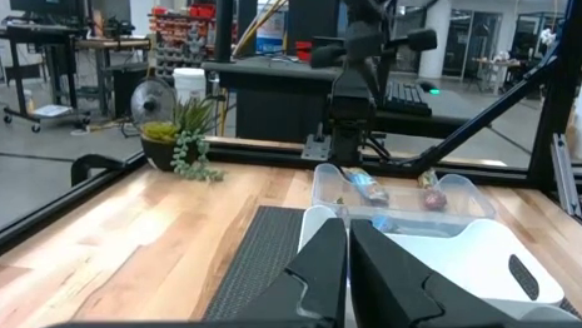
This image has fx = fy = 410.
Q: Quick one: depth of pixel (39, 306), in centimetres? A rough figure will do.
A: about 40 centimeters
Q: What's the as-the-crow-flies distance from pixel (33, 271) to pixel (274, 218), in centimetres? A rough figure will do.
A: about 29 centimeters
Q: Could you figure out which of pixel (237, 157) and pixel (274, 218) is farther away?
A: pixel (237, 157)
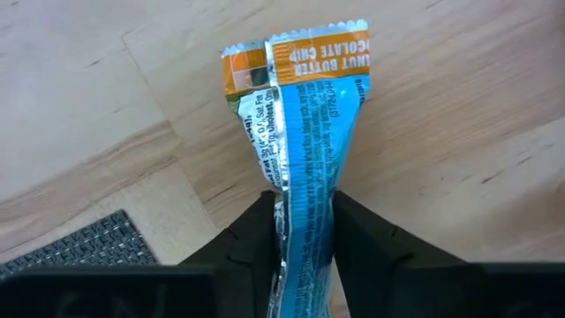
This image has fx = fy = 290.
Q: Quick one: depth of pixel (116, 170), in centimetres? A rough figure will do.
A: about 11 centimeters
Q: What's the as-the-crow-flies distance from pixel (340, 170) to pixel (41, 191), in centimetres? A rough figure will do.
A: about 12 centimeters
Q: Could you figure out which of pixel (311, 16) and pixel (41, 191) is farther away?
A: pixel (41, 191)
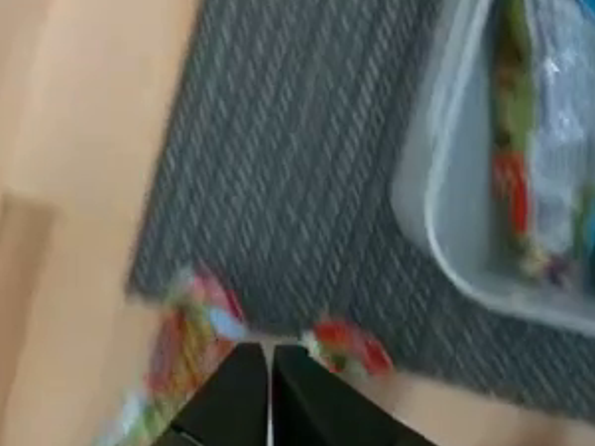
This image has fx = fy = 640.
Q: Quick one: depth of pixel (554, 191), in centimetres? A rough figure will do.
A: about 23 centimeters
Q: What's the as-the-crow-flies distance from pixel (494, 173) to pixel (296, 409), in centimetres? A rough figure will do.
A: about 19 centimeters
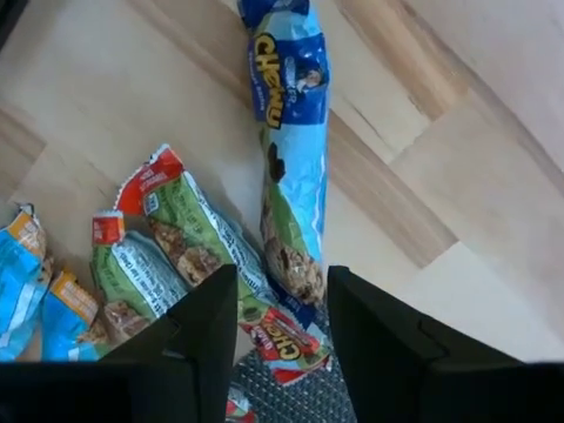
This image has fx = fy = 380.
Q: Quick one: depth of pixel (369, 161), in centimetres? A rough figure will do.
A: about 17 centimeters
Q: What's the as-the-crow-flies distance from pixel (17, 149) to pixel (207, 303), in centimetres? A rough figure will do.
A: about 14 centimeters
